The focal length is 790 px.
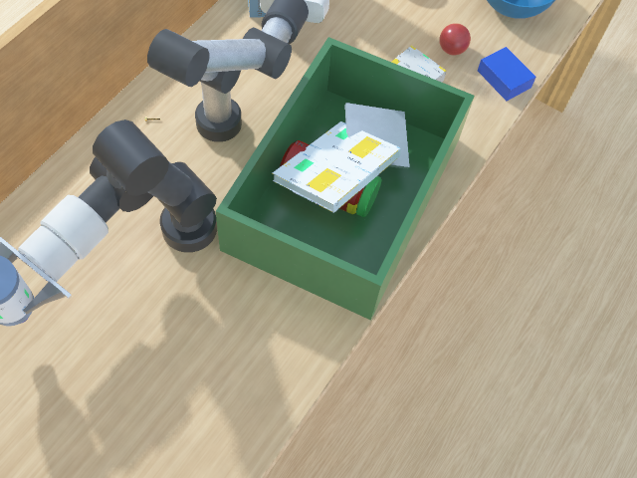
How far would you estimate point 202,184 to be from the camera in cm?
114.7

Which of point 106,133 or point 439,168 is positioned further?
point 439,168

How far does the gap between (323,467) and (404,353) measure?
0.33 metres

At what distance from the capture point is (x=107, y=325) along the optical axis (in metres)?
1.17

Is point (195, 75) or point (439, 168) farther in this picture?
point (439, 168)

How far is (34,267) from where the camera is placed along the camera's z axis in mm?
1044

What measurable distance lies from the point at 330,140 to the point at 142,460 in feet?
1.84

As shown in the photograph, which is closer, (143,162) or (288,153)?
(143,162)

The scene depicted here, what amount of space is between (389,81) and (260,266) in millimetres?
379

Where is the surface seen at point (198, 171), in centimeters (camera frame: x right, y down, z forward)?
(-19.9, -11.1, 130.6)

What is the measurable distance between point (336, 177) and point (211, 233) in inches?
8.35

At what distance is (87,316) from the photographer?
1.17 metres

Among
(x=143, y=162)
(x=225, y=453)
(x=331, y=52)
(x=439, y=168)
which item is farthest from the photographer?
(x=331, y=52)

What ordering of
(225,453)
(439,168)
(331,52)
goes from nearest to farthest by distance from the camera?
(225,453), (439,168), (331,52)

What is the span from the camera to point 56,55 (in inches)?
52.38

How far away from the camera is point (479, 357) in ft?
6.05

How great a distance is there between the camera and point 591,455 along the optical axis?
5.728 ft

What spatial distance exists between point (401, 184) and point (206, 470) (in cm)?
55.4

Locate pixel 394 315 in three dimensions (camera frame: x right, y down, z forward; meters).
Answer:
(0.182, 0.182, 1.883)

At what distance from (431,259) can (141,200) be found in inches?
39.63

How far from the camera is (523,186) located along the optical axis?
2.08 m

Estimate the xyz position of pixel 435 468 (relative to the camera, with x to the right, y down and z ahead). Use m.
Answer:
(0.254, 0.498, 1.712)

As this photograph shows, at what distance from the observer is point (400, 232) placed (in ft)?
3.72
